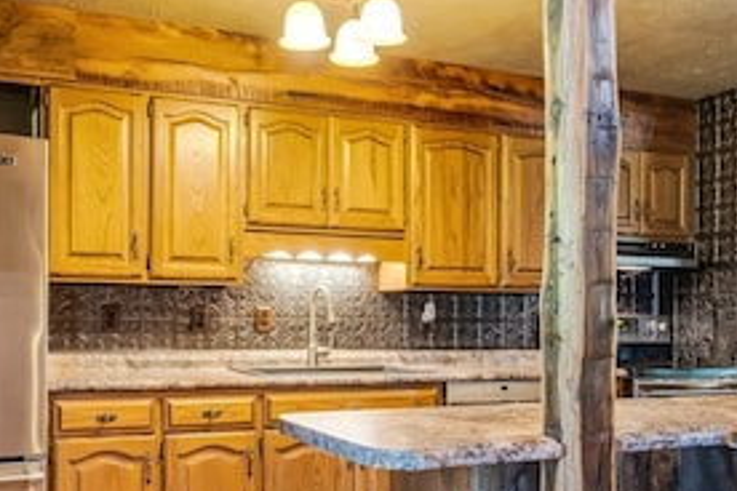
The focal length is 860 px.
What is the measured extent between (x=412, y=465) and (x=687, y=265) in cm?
404

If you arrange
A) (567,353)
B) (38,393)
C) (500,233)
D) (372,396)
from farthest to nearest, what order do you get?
(500,233)
(372,396)
(38,393)
(567,353)

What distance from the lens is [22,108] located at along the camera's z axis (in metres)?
4.01

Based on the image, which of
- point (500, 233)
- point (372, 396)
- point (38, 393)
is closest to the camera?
point (38, 393)

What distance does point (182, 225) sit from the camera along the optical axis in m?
3.90

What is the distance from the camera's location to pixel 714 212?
5.20m

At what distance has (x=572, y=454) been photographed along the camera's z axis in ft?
5.75

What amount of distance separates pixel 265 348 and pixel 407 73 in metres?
1.56

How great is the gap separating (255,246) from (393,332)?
3.31 feet

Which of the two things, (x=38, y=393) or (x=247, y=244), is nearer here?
(x=38, y=393)

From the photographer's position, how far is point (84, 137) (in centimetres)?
372

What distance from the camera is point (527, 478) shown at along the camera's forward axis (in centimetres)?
200

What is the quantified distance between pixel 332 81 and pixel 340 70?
0.08m

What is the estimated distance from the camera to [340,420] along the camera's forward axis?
2.09 m

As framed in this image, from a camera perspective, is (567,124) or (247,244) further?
(247,244)

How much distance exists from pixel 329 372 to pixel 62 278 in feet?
4.08

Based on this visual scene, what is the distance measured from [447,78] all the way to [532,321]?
4.88ft

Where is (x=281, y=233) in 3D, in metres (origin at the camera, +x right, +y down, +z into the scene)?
(-0.41, -0.05, 4.11)

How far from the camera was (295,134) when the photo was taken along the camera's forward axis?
416 centimetres

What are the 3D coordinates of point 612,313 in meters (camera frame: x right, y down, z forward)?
(0.51, 0.15, 1.79)

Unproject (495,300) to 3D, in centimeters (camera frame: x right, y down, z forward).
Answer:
(72, 32, 492)

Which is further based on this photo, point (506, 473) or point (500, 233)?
point (500, 233)

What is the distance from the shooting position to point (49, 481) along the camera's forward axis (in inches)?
129
